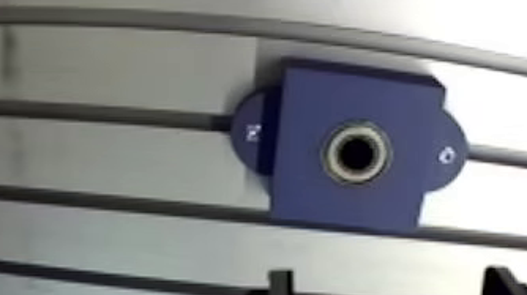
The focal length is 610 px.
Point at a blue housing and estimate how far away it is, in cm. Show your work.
Location: (313, 196)
Edge pixels: (229, 134), (468, 157)
Apparent size = √((468 - 229)² + (157 - 134)²) = 240 px
Actual size ≈ 12.0 cm
Depth = focal length · actual size / apparent size = 610 · 12.0 / 240 = 30.5 cm
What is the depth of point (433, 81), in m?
0.274
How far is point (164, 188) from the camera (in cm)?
31.5
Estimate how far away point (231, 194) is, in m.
0.317
